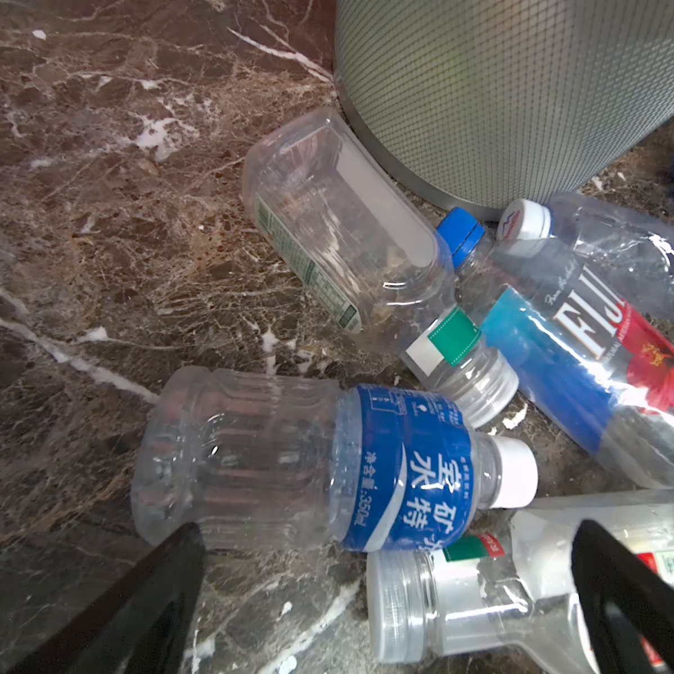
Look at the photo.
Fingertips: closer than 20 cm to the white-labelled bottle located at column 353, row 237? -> Yep.
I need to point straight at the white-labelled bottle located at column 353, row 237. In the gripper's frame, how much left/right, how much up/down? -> Left: 0.013 m / up: 0.043 m.
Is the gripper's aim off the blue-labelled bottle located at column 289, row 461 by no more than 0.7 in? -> Nope.
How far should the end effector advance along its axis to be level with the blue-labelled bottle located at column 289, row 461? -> About 0.038 m.
